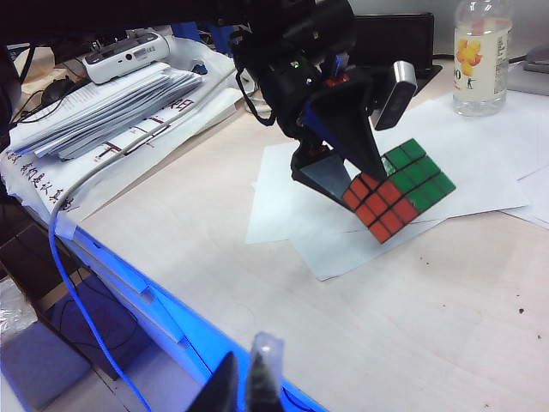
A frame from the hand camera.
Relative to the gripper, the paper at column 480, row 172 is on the right.
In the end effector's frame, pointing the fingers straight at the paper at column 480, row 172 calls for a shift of 0.230 m to the right and 0.119 m down.
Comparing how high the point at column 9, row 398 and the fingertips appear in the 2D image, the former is lower.
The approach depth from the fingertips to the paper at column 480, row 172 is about 0.340 m.
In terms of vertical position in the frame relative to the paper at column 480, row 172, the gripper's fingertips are further down.
